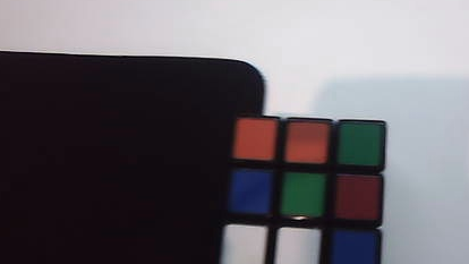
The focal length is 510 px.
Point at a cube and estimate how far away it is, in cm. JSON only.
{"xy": [304, 188], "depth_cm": 18.7}
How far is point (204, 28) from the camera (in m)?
0.267
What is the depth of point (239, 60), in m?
0.260
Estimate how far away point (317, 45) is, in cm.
25.9
